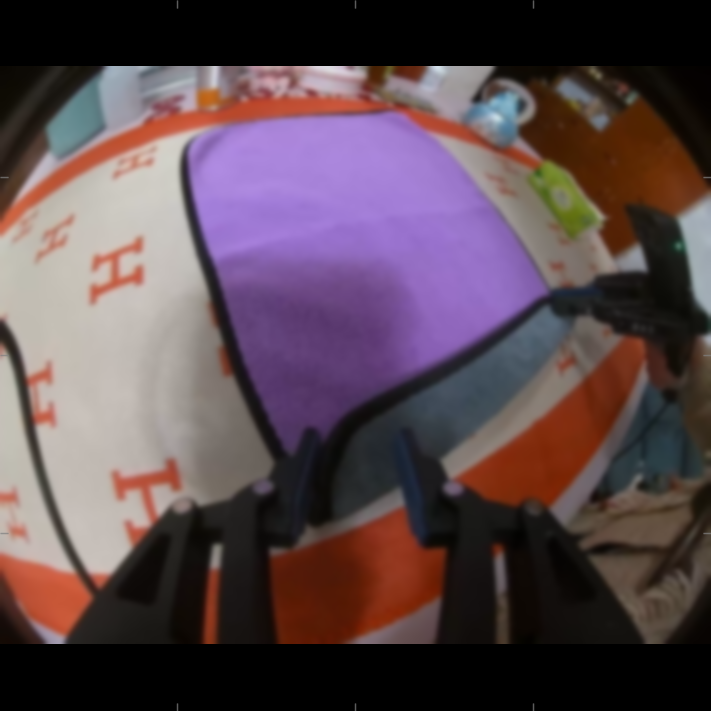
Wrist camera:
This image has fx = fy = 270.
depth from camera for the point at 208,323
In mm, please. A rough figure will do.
The depth is 134 mm.
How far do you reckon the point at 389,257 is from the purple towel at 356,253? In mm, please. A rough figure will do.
Best guess: 23 mm.
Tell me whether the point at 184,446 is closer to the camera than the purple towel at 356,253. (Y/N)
Y
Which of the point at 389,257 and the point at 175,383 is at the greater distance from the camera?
The point at 389,257, by depth.
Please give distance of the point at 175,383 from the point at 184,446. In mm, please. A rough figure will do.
Straight line: 33 mm.
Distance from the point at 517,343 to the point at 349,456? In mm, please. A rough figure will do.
Around 142 mm.
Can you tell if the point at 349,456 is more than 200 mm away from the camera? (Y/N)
N
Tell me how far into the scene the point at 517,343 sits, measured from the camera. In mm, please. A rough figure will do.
Close to 170 mm.
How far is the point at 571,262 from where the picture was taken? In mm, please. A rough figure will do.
About 282 mm.
